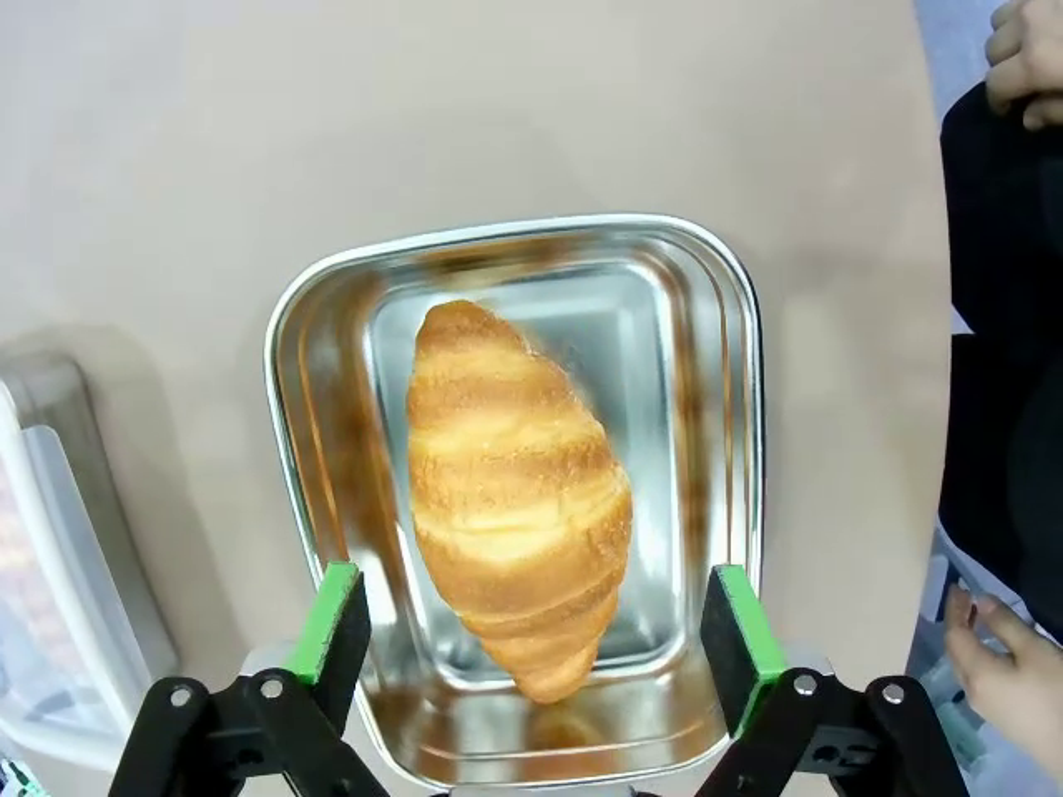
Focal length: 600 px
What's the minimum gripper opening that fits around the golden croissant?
~66 mm
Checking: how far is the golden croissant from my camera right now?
~164 mm
